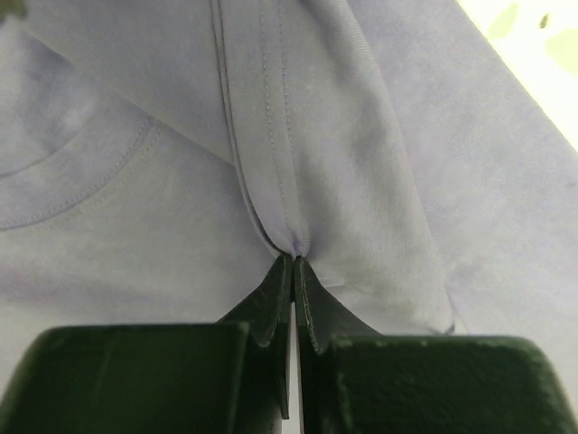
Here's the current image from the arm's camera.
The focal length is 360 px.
**I'd like the distance from the camera to the point at (224,327). Report lengths in mm.**
The depth is 34 mm.

**I'd like the distance from the camera to the point at (393,150). Report lengths in mm.**
The depth is 141 mm.

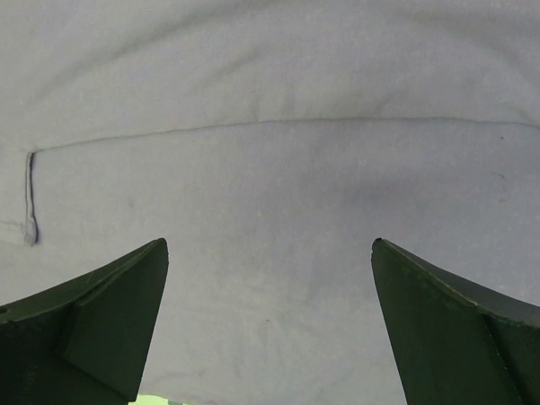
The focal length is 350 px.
**I'd like the distance from the camera to the point at (152,385). Report lengths in mm.**
The depth is 340 mm.

**I'd like the distance from the camera to the point at (524,214). Report lengths in mm.**
The depth is 209 mm.

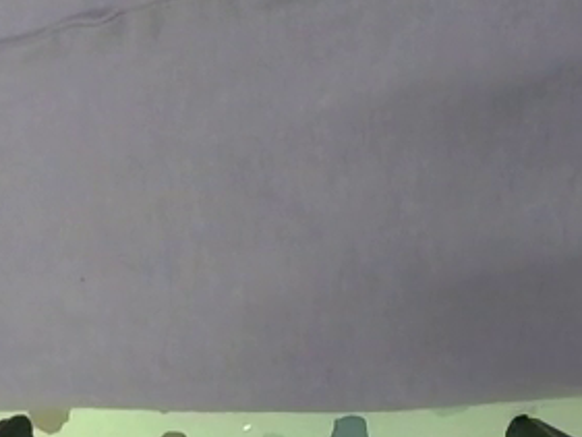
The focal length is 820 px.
**I'd like the distance from the camera to the point at (253,264). Report lengths in mm.**
The depth is 239 mm.

**I'd like the distance from the camera to the point at (288,423). Report lengths in mm.**
The depth is 246 mm.

